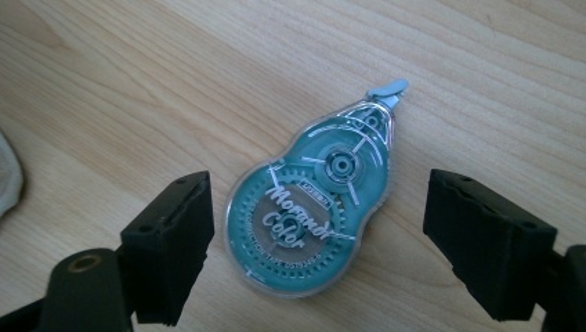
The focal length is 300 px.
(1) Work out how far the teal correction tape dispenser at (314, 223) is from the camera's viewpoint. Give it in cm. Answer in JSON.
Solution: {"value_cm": 10.4}
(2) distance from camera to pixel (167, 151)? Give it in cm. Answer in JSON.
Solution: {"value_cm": 12.5}
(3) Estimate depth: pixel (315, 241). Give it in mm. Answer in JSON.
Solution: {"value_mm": 105}
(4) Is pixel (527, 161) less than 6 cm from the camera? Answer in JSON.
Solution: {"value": false}
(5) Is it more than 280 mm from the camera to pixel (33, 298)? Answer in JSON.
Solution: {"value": false}
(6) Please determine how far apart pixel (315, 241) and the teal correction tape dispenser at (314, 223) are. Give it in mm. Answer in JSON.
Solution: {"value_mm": 7}
